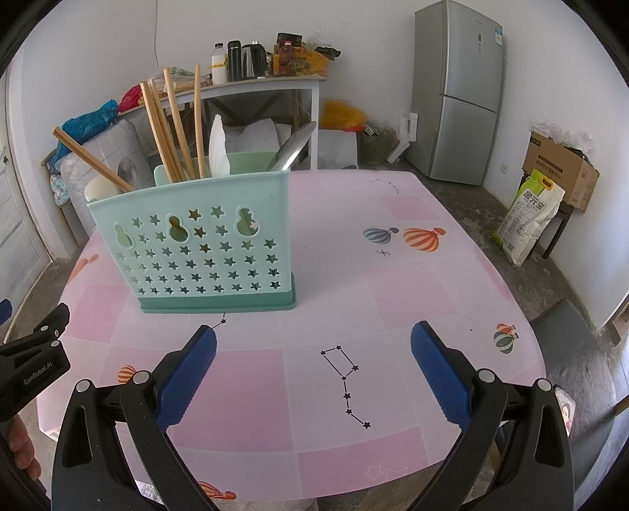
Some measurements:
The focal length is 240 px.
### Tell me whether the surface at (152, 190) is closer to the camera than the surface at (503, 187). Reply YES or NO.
YES

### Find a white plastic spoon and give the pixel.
(218, 147)

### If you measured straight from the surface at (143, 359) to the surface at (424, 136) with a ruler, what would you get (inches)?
85.3in

